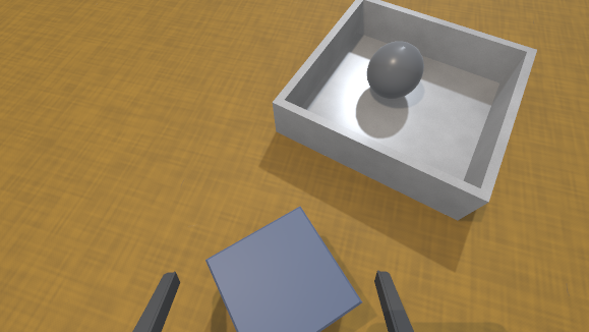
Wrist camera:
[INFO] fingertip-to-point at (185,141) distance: 0.14 m
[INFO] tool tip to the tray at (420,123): 0.17 m
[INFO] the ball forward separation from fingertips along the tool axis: 0.13 m
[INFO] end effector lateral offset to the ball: right 0.08 m
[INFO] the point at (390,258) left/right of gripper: right
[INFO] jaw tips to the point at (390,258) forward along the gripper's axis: 0.03 m
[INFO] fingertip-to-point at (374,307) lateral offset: right 0.06 m
